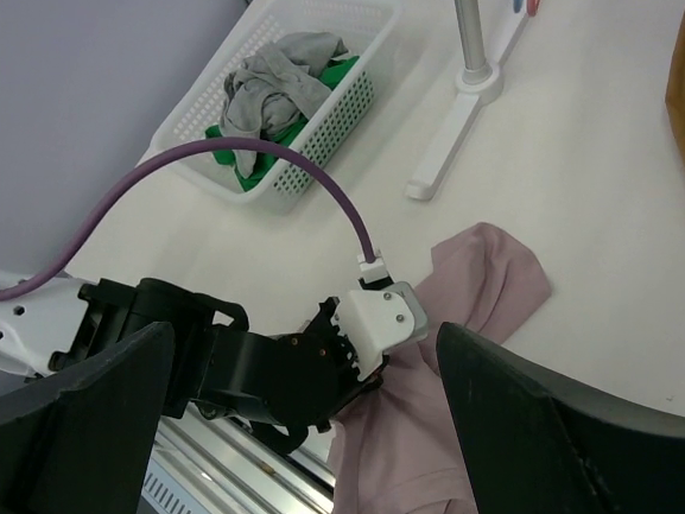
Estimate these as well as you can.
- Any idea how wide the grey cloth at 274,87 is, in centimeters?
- Just about 10.6 centimeters.
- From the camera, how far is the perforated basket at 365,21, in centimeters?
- It's about 65.2 centimeters away.
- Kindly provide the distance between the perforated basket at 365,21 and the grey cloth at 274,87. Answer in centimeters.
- My estimate is 17.3 centimeters.
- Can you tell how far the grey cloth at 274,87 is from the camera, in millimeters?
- Close to 605 millimeters.
